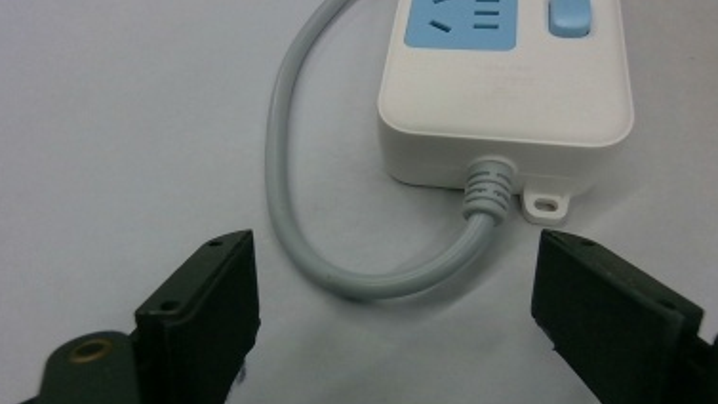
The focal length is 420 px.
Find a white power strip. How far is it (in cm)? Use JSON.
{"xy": [505, 88], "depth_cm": 11.7}
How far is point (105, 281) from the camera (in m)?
0.137
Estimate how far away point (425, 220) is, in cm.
13.4
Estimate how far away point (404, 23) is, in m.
0.134
